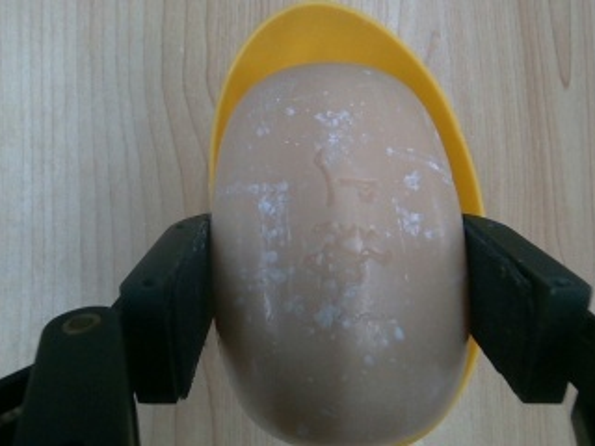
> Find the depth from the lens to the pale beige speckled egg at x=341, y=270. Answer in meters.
0.07m.
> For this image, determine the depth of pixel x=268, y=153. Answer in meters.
0.08m.
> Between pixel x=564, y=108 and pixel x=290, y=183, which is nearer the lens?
Pixel x=290, y=183.
